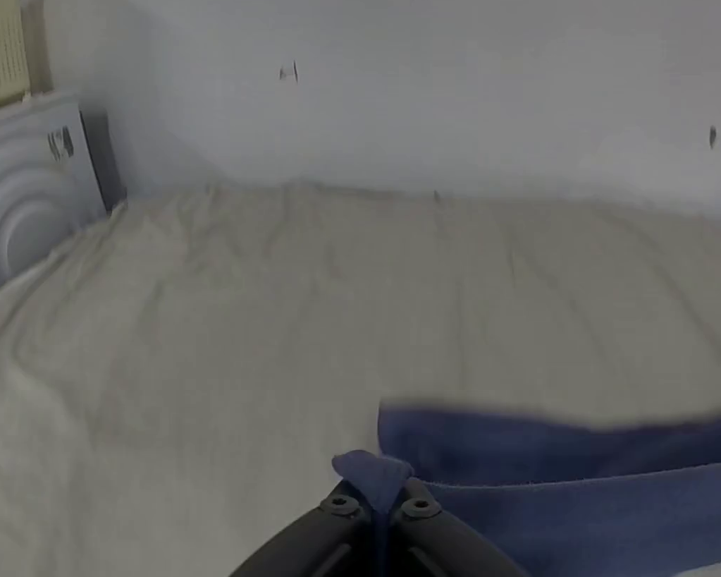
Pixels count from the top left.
I'd like the distance from the camera to point column 172, row 162.

Approximately 1037mm

I'd like the distance from the camera to point column 419, row 405.

Approximately 310mm

I'd like the distance from the camera to point column 559, row 113.

Approximately 731mm

I'd like the distance from the camera to point column 393, row 216.

Approximately 672mm

I'd like the distance from the camera to point column 347, row 308.

Approximately 437mm

I'd like the distance from the camera to point column 149, row 466.

Approximately 270mm

Range to point column 282, row 118?

Approximately 898mm

